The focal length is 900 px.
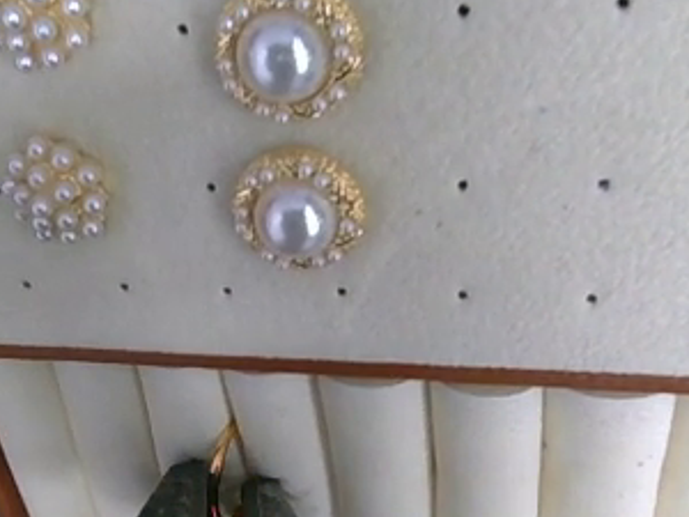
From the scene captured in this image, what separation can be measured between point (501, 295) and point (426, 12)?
0.111 feet

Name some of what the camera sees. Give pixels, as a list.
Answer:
- small gold ring (226, 465)

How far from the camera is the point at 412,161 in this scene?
0.101 meters

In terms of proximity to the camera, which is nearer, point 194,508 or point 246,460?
point 194,508

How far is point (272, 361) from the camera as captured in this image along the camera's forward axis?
11.9 centimetres

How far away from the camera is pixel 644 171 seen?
0.321 ft

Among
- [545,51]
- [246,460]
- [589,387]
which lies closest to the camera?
[545,51]

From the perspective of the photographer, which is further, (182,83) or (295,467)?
(295,467)

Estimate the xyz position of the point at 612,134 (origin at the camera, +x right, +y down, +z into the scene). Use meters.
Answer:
(0.027, -0.012, 0.096)

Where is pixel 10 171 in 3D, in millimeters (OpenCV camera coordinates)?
(-41, -11, 107)

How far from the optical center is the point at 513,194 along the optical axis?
0.332 feet

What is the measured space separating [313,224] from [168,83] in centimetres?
2.2

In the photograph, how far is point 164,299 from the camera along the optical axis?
0.117 m

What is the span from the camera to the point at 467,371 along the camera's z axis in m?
0.115

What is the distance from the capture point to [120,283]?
116 millimetres

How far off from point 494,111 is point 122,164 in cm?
4.3

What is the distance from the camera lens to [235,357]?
12.0 centimetres

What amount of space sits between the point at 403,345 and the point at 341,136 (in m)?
0.029
